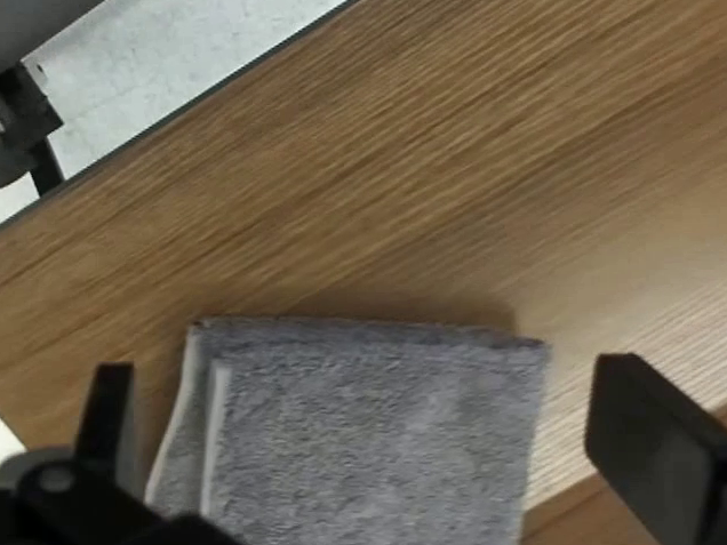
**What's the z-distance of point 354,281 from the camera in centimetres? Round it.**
40

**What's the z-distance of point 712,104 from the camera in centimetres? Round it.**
42

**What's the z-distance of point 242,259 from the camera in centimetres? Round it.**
38

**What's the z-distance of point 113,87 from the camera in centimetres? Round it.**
106

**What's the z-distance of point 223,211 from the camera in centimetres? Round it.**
37

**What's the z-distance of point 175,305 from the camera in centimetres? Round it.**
38

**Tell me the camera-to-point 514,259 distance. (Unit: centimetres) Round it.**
42

